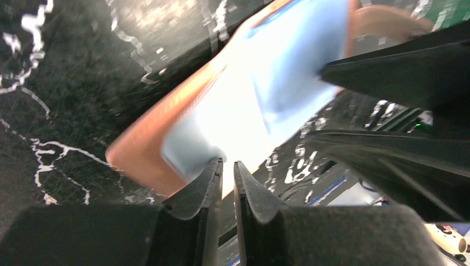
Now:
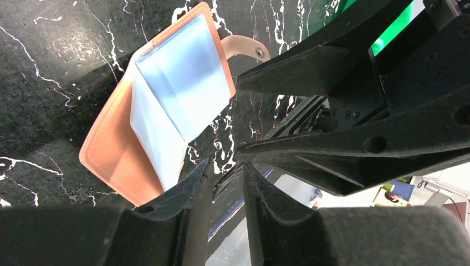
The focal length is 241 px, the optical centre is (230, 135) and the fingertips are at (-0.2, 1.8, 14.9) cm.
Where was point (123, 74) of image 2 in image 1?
[223, 47]
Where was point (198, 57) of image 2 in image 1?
[321, 34]
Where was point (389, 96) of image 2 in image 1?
out of view
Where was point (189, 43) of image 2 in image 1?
[317, 11]
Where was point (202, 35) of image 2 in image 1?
[336, 2]
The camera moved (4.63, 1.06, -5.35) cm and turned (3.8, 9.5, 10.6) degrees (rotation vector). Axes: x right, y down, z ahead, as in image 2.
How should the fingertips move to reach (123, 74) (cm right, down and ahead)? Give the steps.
In image 1: (223, 47)
Lens distortion: small
Corrected for the turn = (223, 47) rotated by (-3.8, -9.5, -10.6) degrees = (168, 69)
Disparity in x = 168 − 123 = 45 px
Pixels from centre = 168 − 230 = -62 px
Depth = (focal length × move right − pixels from centre × move ahead) ÷ disparity = (241 × 4.63 − (-62) × (-5.35)) ÷ 45 = (1115.83 − 331.7) ÷ 45 = 784.13 ÷ 45 = 17.4 cm
Right of the camera = (x − centre x) × depth ÷ focal length = (123 − 230) × 17.4 ÷ 241 = -7.7 cm
Down from the camera = (y − centre y) × depth ÷ focal length = (74 − 135) × 17.4 ÷ 241 = -4.4 cm
Offset = (right, down, depth) − fingertips = (-7.7, -4.4, 17.4) − (-0.2, 1.8, 14.9) = (-7.5, -6.2, 2.5) cm
Would closing now pinch that exact spot? no
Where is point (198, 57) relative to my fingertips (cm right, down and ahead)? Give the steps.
In image 1: (321, 34)
Lens distortion: small
Corrected for the turn = (321, 34) rotated by (-3.8, -9.5, -10.6) degrees = (259, 45)
Disparity in x = 259 − 198 = 61 px
Pixels from centre = 259 − 230 = 29 px
Depth = (focal length × move right − pixels from centre × move ahead) ÷ disparity = (241 × 4.63 − 29 × (-5.35)) ÷ 61 = (1115.83 − (-155.15)) ÷ 61 = 1270.98 ÷ 61 = 20.8 cm
Right of the camera = (x − centre x) × depth ÷ focal length = (198 − 230) × 20.8 ÷ 241 = -2.8 cm
Down from the camera = (y − centre y) × depth ÷ focal length = (57 − 135) × 20.8 ÷ 241 = -6.7 cm
Offset = (right, down, depth) − fingertips = (-2.8, -6.7, 20.8) − (-0.2, 1.8, 14.9) = (-2.6, -8.5, 5.9) cm
Would closing now pinch that exact spot? no
